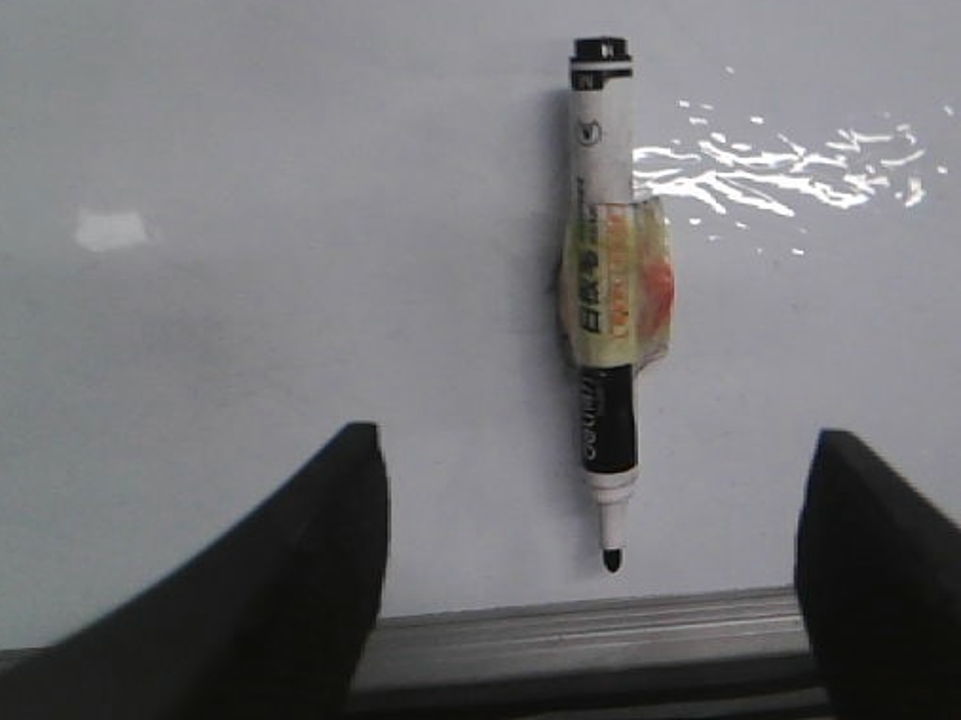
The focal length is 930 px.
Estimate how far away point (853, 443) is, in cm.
11.2
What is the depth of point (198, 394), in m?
0.25
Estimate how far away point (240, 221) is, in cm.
24.6
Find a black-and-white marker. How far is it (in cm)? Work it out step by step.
Position in the image: (604, 308)
Edge pixels: (599, 38), (609, 568)
Size in pixels = √((609 - 599)² + (568 - 38)²) = 530 px
Actual size ≈ 13.6 cm
Depth = focal length × actual size / size in pixels = 930 × 13.6 / 530 = 23.9 cm
